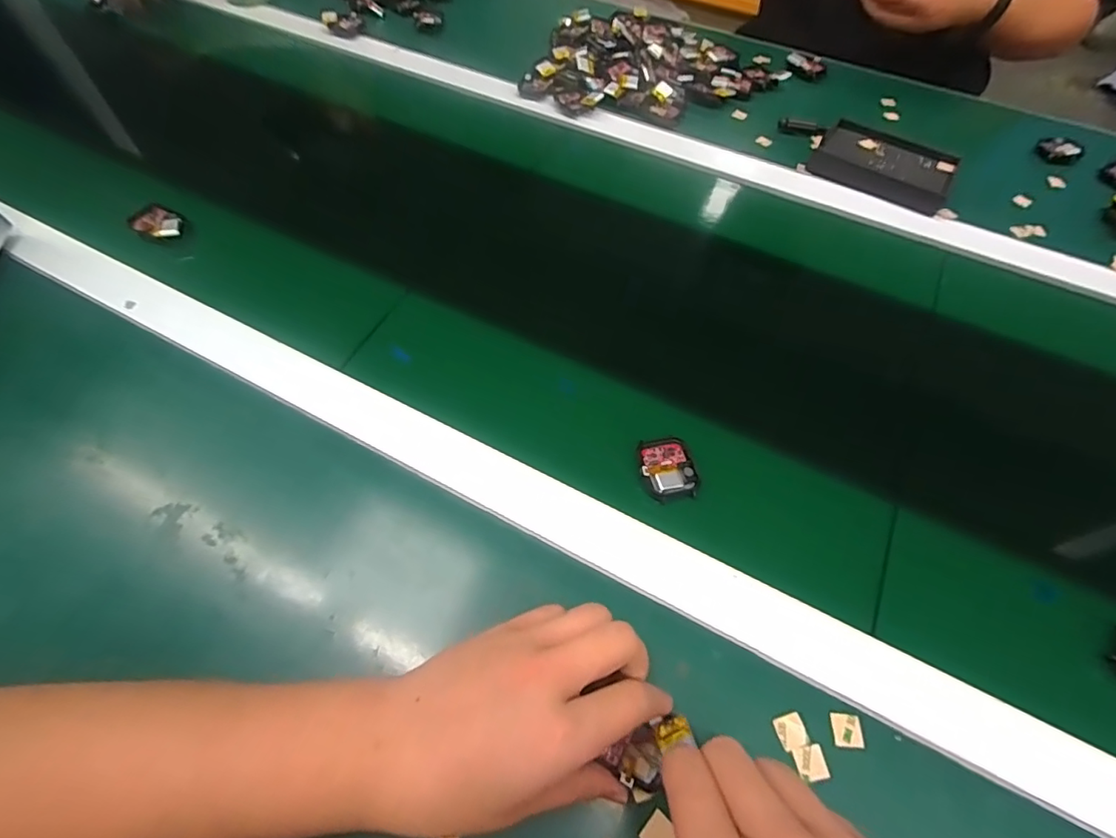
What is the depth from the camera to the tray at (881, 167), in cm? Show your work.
Opposite edges: (819, 143), (949, 190)
Physical span across the view ≈ 15.0 cm
Span in pixels = √((949 − 819)² + (190 − 143)²) = 138 px
Focal length ≈ 520 px
Depth = focal length × physical span / span in pixels = 520 × 15.0 / 138 = 56.5 cm
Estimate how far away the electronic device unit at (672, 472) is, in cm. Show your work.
Opposite edges: (668, 437), (667, 499)
Physical span across the view ≈ 4.3 cm
Span in pixels = √((668 − 667)² + (499 − 437)²) = 62 px
Depth = focal length × physical span / span in pixels = 520 × 4.3 / 62 = 36.1 cm
